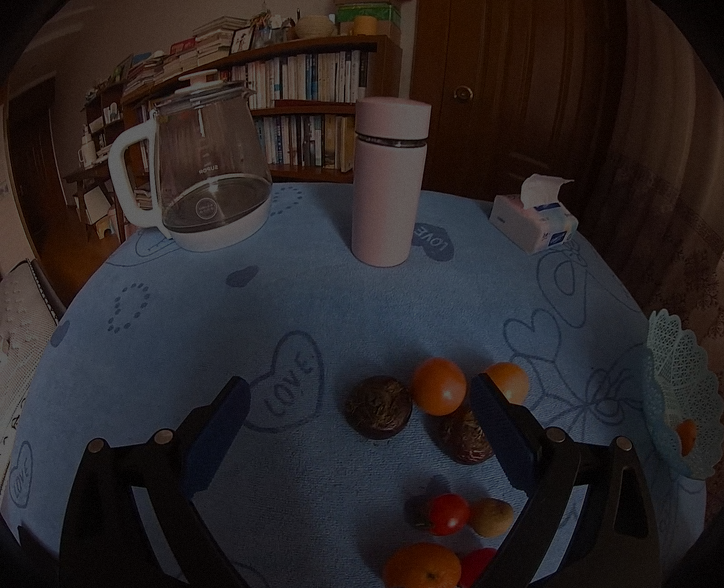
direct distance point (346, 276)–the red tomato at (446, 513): 21 centimeters
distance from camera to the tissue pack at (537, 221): 30 centimeters
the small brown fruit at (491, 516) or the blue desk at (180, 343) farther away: The blue desk
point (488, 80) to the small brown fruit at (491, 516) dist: 115 centimeters
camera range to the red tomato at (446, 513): 11 centimeters
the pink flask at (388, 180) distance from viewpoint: 22 centimeters
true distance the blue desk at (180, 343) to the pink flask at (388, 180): 22 centimeters
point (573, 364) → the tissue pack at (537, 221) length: 19 centimeters
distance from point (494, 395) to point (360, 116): 21 centimeters
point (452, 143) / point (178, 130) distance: 99 centimeters
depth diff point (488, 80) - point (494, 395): 61 centimeters
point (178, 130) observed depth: 20 centimeters
